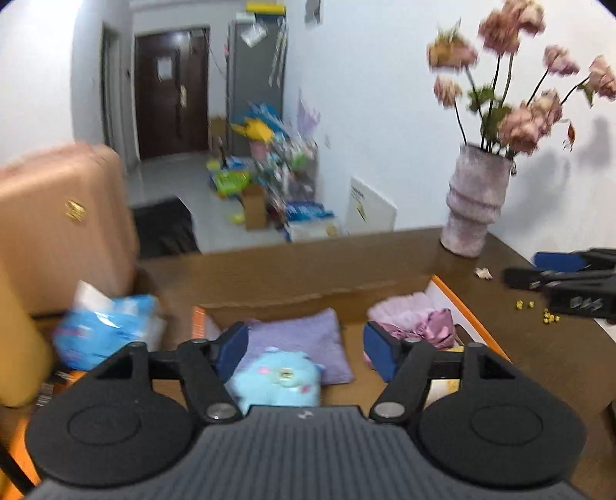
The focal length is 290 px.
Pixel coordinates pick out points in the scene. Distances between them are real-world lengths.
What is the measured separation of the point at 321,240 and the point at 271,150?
72.49 inches

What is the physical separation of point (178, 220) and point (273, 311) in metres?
0.84

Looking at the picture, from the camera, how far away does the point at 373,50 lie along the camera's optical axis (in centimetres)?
111.0

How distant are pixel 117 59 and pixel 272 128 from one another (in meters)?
2.54

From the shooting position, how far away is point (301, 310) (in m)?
0.36

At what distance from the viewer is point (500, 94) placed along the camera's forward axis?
0.56m

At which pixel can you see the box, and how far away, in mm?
(454, 312), 354 mm

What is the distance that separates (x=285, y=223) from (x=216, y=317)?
62.79 inches

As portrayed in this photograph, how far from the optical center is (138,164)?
3761 mm

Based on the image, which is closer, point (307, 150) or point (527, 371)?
point (527, 371)

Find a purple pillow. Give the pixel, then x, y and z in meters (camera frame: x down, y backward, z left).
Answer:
(305, 339), at (0.097, -0.332, 0.002)

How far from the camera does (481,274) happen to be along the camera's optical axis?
1.712 feet

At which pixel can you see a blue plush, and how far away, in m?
(277, 380), 0.268 m

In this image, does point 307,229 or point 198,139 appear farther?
point 198,139

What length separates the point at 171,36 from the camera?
2943mm

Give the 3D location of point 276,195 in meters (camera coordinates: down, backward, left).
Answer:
(-0.478, -2.173, 0.234)

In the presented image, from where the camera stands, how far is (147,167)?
11.874 ft

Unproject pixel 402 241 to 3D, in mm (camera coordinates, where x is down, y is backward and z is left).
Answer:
(-36, -629, -218)

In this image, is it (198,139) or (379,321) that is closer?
(379,321)

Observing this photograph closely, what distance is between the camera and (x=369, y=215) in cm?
140.0
